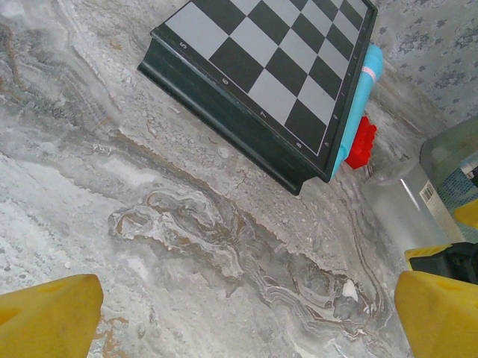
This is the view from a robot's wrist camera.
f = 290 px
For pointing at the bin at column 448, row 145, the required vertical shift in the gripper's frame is down.
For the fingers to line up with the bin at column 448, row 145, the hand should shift 290 mm to the right.
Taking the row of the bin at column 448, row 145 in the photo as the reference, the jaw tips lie below it.
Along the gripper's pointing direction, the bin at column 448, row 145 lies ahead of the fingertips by 330 mm.
